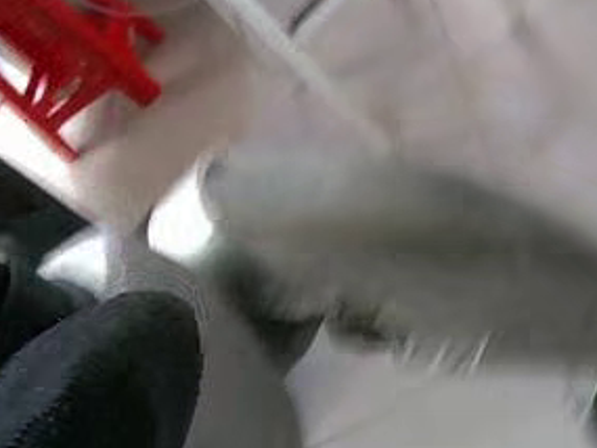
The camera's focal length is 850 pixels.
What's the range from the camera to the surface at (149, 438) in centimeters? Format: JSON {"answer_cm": 8.7}
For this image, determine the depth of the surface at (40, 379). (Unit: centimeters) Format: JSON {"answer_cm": 7.7}
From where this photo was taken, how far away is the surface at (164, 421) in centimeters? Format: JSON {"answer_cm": 9.2}
